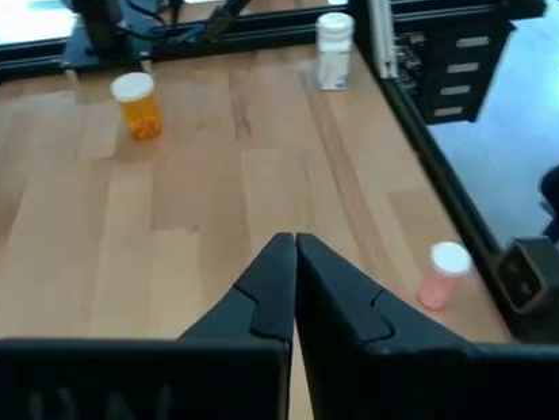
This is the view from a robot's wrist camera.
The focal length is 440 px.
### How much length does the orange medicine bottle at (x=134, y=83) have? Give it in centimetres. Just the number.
7.6

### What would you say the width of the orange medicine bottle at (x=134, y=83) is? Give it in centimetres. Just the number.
4.0

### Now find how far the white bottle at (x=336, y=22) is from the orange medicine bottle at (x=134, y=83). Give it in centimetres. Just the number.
24.3

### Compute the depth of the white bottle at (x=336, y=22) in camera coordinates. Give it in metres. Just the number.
0.512

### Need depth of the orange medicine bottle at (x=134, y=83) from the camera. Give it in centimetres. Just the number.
47.9

